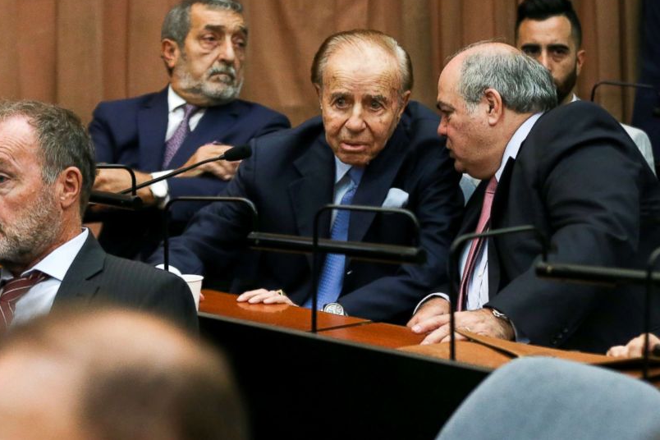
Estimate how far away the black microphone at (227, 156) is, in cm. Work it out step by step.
Edge pixels: (120, 191), (251, 151)
Actual span across the view ~ 35.4 cm
Span in the image = sqrt((251 - 120)**2 + (191 - 151)**2) = 137 px
Focal length ~ 2430 px
Distance = focal length * actual span / span in the image = 2430 * 35.4 / 137 = 627.9 cm
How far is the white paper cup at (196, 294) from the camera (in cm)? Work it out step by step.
Edge pixels: (183, 274), (198, 310)
Actual span across the view ~ 8.9 cm
Span in the image = sqrt((198 - 183)**2 + (310 - 274)**2) = 39 px
Distance = focal length * actual span / span in the image = 2430 * 8.9 / 39 = 554.5 cm
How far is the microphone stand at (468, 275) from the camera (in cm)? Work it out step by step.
Edge pixels: (509, 227), (509, 357)
Actual span across the view ~ 23.3 cm
Span in the image = 357 - 227 = 130 px
Distance = focal length * actual span / span in the image = 2430 * 23.3 / 130 = 435.5 cm
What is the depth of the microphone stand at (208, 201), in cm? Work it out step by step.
Edge pixels: (160, 266), (257, 210)
Actual span across the view ~ 23.8 cm
Span in the image = sqrt((257 - 160)**2 + (266 - 210)**2) = 112 px
Distance = focal length * actual span / span in the image = 2430 * 23.8 / 112 = 516.4 cm
